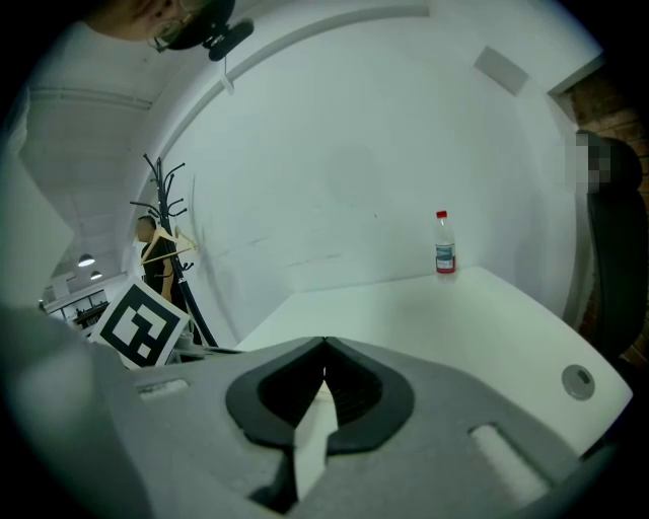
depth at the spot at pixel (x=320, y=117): 19.7 in.
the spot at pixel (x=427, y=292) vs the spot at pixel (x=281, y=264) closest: The spot at pixel (x=427, y=292).
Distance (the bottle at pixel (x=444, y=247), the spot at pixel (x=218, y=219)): 43.3 in.
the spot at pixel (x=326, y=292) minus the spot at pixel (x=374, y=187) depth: 4.9 in.
